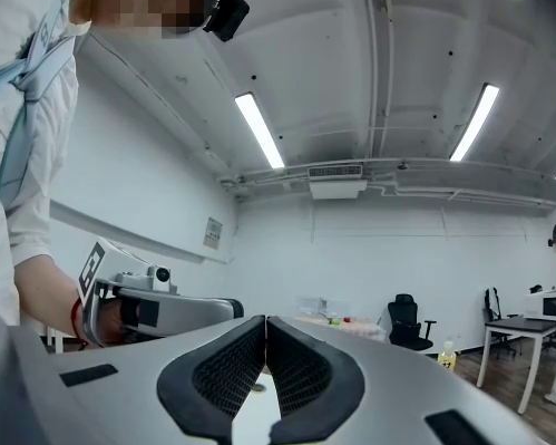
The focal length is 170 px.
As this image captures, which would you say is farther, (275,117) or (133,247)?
(275,117)

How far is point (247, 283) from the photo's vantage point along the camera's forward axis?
3.245 m

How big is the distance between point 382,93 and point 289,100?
129.9 centimetres

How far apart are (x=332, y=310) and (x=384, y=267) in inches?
54.69

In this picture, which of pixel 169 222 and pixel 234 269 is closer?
pixel 169 222

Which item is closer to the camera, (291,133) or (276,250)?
(291,133)

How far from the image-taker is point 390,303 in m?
2.318

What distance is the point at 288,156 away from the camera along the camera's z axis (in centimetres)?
309.4

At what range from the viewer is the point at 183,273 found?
244.6 cm

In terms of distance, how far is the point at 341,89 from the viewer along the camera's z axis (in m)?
1.855

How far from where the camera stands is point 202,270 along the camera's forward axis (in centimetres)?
284.5

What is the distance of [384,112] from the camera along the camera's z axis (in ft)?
6.582

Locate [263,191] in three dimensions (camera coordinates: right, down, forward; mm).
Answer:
(-327, -718, 3805)

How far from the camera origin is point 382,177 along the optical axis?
8.859 feet

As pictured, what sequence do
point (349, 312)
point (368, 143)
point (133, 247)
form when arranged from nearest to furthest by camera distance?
point (133, 247)
point (349, 312)
point (368, 143)

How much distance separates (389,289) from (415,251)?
0.846 meters

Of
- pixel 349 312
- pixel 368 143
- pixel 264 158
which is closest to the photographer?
pixel 349 312

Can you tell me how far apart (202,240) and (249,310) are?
1654 millimetres

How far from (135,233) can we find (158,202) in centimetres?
55.7

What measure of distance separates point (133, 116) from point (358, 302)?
175.90 inches

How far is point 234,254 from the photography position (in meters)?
3.564

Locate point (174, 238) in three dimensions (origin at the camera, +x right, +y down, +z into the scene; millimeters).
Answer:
(-1576, 227, 2280)

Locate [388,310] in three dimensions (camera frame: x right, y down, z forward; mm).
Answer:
(1918, 1476, 2403)
